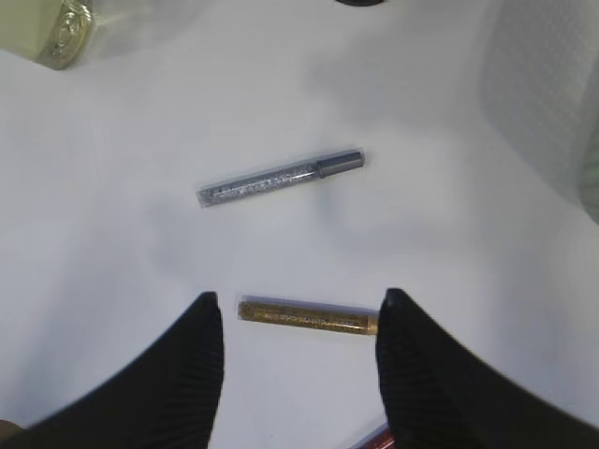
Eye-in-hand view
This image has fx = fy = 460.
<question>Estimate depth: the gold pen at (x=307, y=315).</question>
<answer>Roughly 13.4 inches from the viewpoint.</answer>
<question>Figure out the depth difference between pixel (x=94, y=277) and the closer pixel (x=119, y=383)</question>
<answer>Pixel (x=94, y=277) is farther by 12.2 inches.</answer>
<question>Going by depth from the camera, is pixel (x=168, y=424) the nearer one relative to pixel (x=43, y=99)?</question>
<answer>Yes</answer>
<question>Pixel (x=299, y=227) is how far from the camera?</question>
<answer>13.9 inches from the camera.</answer>
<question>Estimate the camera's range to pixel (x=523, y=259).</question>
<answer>Looks like 12.7 inches.</answer>
